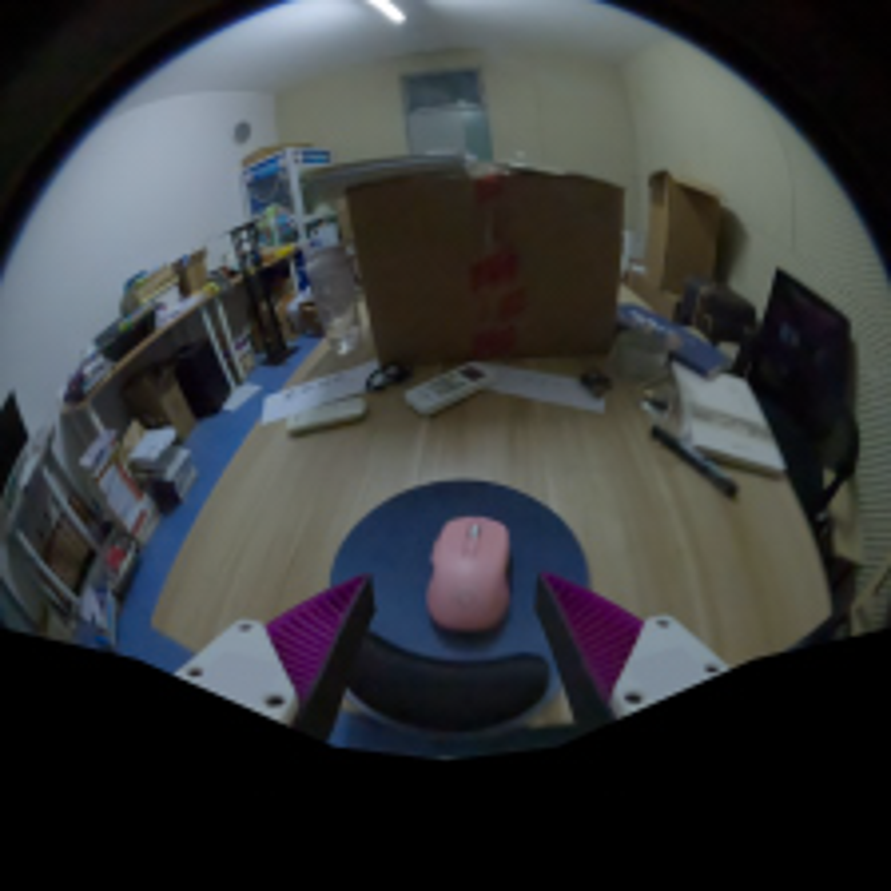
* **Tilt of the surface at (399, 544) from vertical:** 89 deg
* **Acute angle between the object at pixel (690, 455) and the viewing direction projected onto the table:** 27 deg
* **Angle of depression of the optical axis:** 41 deg
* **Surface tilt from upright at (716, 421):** 89 deg
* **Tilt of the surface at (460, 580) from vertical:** 86 deg
